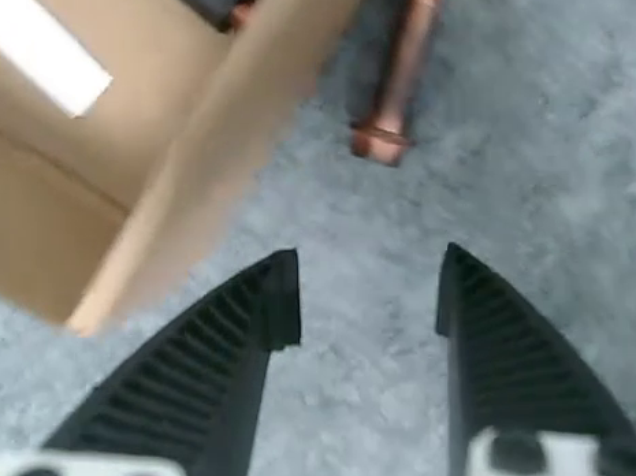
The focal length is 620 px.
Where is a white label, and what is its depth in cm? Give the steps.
Position in the image: (38, 43)
Endpoints: (17, 68), (59, 21)
Size in the image = sqrt((59 - 17)^2 + (68 - 21)^2) = 63 px
Physical size ≈ 2.1 cm
Depth = focal length * physical size / size in the image = 620 * 2.1 / 63 = 20.7 cm
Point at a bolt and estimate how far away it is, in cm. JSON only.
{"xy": [406, 40], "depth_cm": 17.0}
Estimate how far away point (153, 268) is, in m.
0.148
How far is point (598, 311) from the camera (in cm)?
17.9
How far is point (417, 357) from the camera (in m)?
0.189
